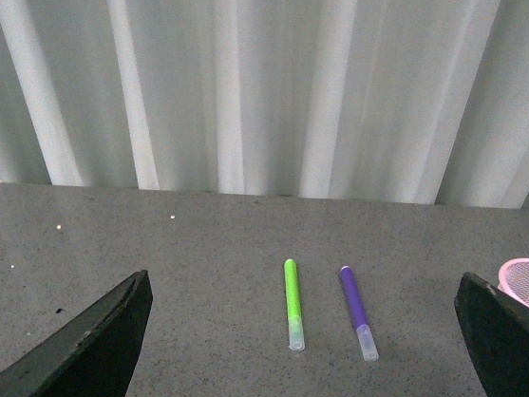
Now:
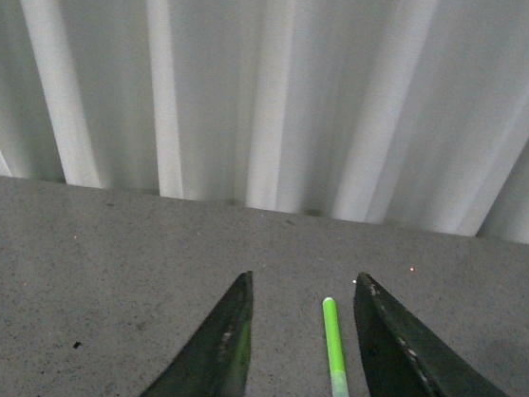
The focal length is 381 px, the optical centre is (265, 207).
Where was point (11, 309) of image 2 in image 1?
[0, 286]
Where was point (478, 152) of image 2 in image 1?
[421, 122]
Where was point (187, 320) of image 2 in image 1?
[159, 286]
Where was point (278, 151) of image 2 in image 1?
[240, 136]
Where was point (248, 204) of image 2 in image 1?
[220, 190]
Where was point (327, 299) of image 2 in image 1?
[287, 261]
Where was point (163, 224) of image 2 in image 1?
[140, 212]
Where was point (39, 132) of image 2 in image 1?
[24, 139]
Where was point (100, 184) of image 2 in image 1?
[82, 182]
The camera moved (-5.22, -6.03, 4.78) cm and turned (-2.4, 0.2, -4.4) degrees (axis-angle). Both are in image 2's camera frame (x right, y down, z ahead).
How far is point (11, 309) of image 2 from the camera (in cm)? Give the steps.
Match in image 1: (0, 286)
Lens distortion: small
Corrected for the turn = (0, 286) rotated by (2.4, -0.2, 4.4) degrees = (-5, 249)
Shift in y = 249 - 309 = -60 px
Pixels from centre = 249 - 207 = 42 px
Depth = (focal length × move down - pixels from centre × move ahead) / shift = (381 × (-6.03) - 42 × 4.78) / (-60) = (-2297.43 - 200.76) / (-60) = -2498.19 / (-60) = 41.6 cm
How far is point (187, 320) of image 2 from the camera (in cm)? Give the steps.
Match in image 1: (159, 286)
Lens distortion: small
Corrected for the turn = (159, 286) rotated by (2.4, -0.2, 4.4) degrees = (153, 261)
Shift in y = 261 - 320 = -59 px
Pixels from centre = 261 - 207 = 54 px
Depth = (focal length × move down - pixels from centre × move ahead) / shift = (381 × (-6.03) - 54 × 4.78) / (-59) = (-2297.43 - 258.12) / (-59) = -2555.55 / (-59) = 43.3 cm
